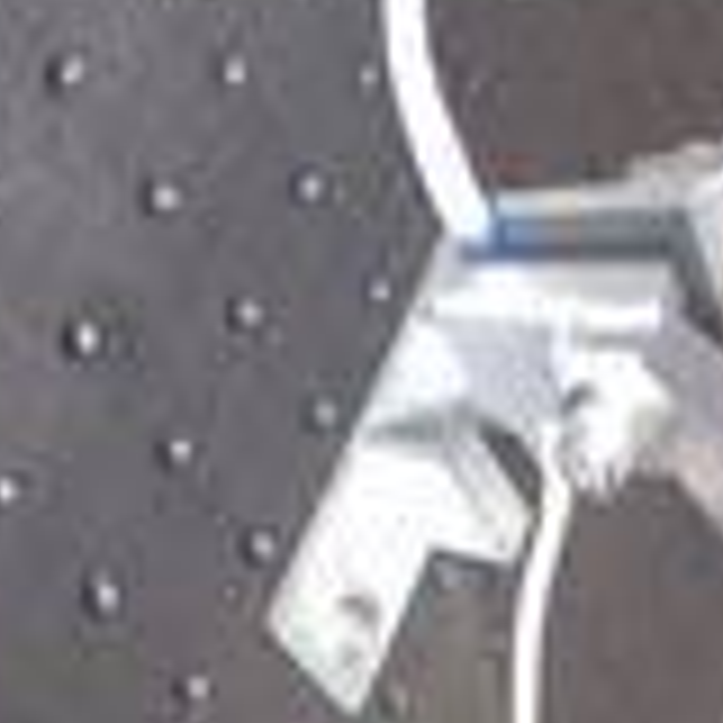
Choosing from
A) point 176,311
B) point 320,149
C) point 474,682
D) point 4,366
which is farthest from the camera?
point 474,682

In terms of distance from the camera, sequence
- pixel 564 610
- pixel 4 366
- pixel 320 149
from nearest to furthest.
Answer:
pixel 4 366 → pixel 320 149 → pixel 564 610

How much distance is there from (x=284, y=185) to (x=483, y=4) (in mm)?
72

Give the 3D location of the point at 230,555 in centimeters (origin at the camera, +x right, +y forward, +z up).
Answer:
(-2.5, 18.2, -2.8)

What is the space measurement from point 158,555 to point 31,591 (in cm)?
2.5

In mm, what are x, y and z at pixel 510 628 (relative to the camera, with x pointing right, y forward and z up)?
(39, 240, -52)

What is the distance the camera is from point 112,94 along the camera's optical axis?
161 mm

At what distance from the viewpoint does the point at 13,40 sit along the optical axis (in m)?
0.149

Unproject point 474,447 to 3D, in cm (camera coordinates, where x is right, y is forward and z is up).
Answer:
(2.2, 18.5, -1.3)

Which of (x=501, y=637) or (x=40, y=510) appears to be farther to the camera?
(x=501, y=637)

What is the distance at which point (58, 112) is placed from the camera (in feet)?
0.507

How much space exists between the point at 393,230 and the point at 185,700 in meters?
0.087

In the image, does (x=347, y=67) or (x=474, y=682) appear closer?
(x=347, y=67)

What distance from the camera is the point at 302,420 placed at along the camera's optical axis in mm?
196

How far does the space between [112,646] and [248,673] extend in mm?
31

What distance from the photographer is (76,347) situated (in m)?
0.159

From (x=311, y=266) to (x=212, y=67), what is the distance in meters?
0.036

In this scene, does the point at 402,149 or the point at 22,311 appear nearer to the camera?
the point at 22,311

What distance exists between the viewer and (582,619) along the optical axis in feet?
0.860

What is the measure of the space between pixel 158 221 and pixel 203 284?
0.043 feet

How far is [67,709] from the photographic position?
0.159m

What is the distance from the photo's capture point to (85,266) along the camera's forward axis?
6.27 inches

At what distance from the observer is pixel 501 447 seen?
23.5cm
